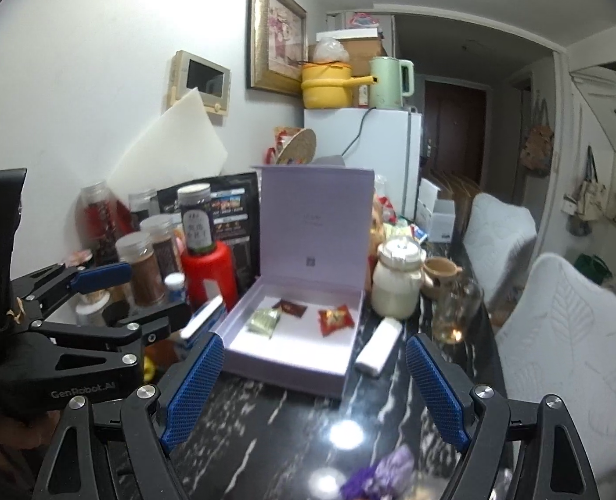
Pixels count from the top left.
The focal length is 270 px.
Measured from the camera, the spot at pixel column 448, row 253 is 79.3 centimetres away.
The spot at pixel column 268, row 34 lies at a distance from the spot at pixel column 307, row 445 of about 116.0 centimetres.
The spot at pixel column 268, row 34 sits 75.8 centimetres from the camera.
